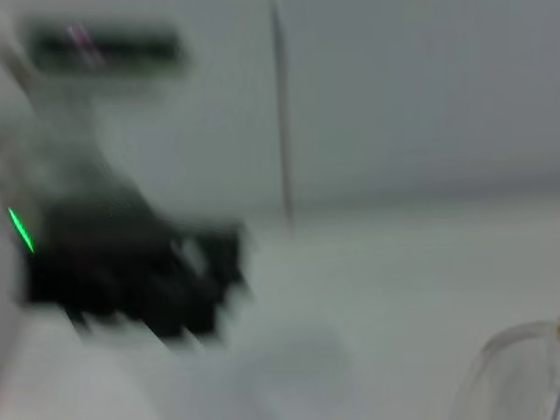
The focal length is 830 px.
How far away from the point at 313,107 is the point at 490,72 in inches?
6.10

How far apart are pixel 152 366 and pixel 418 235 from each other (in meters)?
0.30

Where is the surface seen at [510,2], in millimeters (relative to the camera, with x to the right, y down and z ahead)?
(191, -173, 710)

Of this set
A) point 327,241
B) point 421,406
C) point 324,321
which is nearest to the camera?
point 421,406

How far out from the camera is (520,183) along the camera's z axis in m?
0.79

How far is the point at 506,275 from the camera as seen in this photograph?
2.397ft

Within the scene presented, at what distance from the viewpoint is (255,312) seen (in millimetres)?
698

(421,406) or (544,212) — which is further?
(544,212)

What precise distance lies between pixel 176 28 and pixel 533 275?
0.37m

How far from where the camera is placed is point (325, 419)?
0.57m

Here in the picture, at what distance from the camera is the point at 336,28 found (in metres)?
0.71

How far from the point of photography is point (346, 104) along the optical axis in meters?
0.74

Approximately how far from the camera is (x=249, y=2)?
0.69m

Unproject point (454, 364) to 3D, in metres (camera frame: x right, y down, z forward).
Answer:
(0.126, 0.112, 0.619)

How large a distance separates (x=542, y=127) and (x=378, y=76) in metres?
0.16

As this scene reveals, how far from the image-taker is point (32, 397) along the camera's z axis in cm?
60.7

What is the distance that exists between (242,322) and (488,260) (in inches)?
9.08

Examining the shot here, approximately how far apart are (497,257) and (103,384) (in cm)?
36.4

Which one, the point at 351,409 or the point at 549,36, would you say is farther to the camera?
the point at 549,36

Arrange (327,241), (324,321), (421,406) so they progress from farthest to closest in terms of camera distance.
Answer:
(327,241) → (324,321) → (421,406)

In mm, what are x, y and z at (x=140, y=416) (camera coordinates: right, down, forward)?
(-97, 144, 583)

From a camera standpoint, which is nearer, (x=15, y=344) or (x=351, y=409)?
(x=351, y=409)

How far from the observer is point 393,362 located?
24.58 inches
